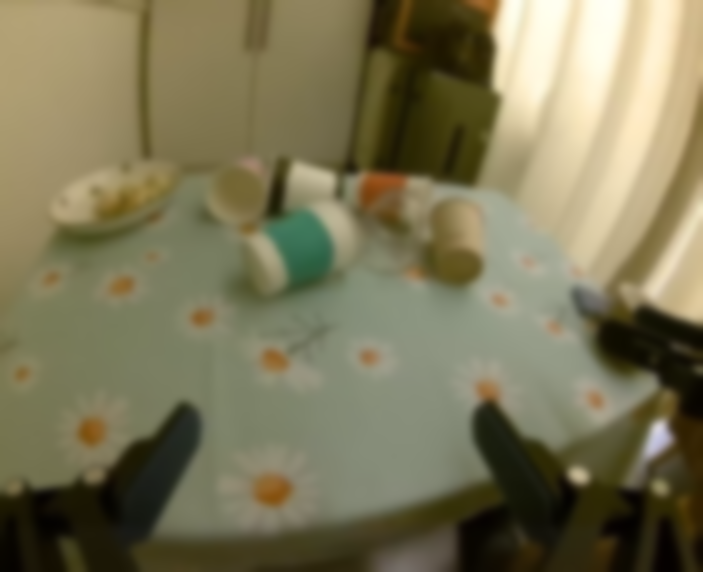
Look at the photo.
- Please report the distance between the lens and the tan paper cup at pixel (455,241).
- 0.333 m
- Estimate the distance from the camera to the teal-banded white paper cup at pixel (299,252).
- 0.274 m
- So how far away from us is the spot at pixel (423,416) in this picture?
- 0.225 m
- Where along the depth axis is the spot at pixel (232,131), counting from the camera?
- 1.417 m
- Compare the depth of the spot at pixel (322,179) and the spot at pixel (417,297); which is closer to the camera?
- the spot at pixel (417,297)
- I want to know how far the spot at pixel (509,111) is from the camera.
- 1.093 m
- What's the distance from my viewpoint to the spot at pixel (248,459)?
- 0.179 m
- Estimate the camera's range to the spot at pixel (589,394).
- 0.260 m
